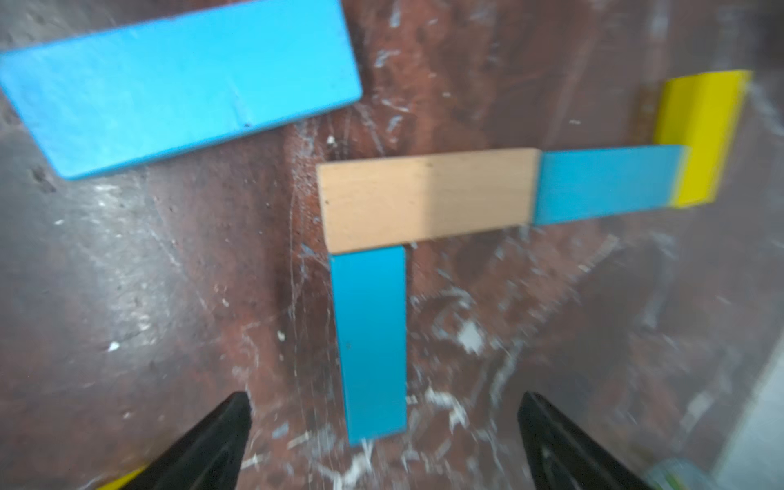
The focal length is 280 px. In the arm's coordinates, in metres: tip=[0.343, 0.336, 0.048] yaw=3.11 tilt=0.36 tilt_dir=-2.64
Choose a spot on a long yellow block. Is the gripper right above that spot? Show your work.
Long yellow block: at (700, 106)
Going straight down, the gripper lands at: (369, 355)
Gap right in the image ≈ 0.162 m
Gap up in the image ≈ 0.099 m
Image right, in the arm's axes = (cos(yaw), sin(yaw)) = (cos(3.11), sin(3.11)) = (-1.000, 0.032)
Image up, in the arm's axes = (-sin(yaw), cos(yaw)) = (-0.032, -1.000)
Move = gap right × image right + gap up × image up = 0.162 × (-1.000, 0.032) + 0.099 × (-0.032, -1.000) = (-0.165, -0.094) m
New position = tip + move = (0.343, 0.336) + (-0.165, -0.094) = (0.178, 0.242) m
Distance to move = √((-0.165)² + (-0.094)²) = 0.190 m
Lined up (within 0.02 m)? 0.190 ≥ 0.02, so no
